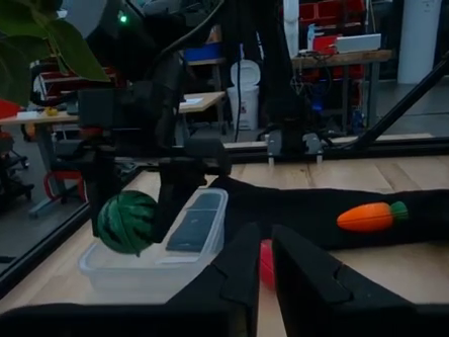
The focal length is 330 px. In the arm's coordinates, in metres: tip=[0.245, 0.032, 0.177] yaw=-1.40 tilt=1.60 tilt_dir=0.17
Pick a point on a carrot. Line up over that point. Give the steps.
Carrot: at (372, 217)
Where the gripper would land: below the picture
Offset right in the picture ≈ 0.164 m
Offset up in the picture ≈ 0.310 m
Picture right, in the arm's axes = (cos(yaw), sin(yaw)) = (cos(-1.40), sin(-1.40)) = (0.170, -0.985)
Picture up, in the arm's axes = (-sin(yaw), cos(yaw)) = (0.985, 0.170)
Move = offset right × picture right + offset up × picture up = 0.164 × (0.170, -0.985) + 0.310 × (0.985, 0.170) = (0.333, -0.109) m
New position = tip + move = (0.245, 0.032) + (0.333, -0.109) = (0.578, -0.077) m
Distance to move = √(0.333² + (-0.109)²) = 0.350 m
Lined up before moving (within 0.02 m)? 0.350 ≥ 0.02, so no
